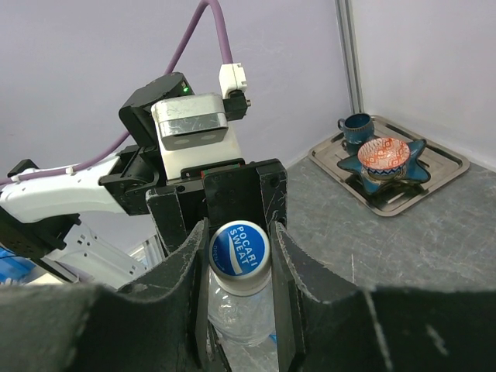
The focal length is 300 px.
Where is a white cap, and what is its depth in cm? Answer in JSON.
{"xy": [240, 246], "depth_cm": 13.3}
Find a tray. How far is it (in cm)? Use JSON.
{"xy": [445, 164], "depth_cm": 72.4}
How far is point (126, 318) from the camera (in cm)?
4.5
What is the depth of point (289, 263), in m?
0.093
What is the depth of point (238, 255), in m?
0.132
